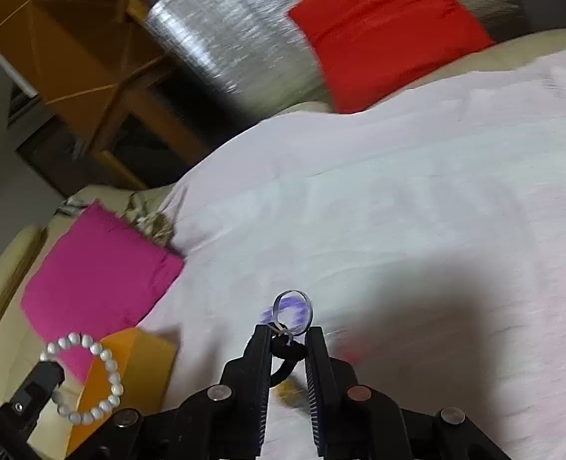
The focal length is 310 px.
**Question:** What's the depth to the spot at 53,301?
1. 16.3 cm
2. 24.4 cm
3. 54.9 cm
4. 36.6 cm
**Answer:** 3

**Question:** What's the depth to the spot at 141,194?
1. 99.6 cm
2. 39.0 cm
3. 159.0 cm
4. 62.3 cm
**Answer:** 1

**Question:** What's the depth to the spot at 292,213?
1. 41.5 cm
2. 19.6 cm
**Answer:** 1

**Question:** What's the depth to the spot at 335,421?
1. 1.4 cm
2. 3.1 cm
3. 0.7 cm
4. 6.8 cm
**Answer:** 4

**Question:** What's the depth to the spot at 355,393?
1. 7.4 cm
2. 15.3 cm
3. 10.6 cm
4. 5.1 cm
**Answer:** 1

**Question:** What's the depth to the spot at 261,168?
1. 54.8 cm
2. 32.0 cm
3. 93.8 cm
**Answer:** 1

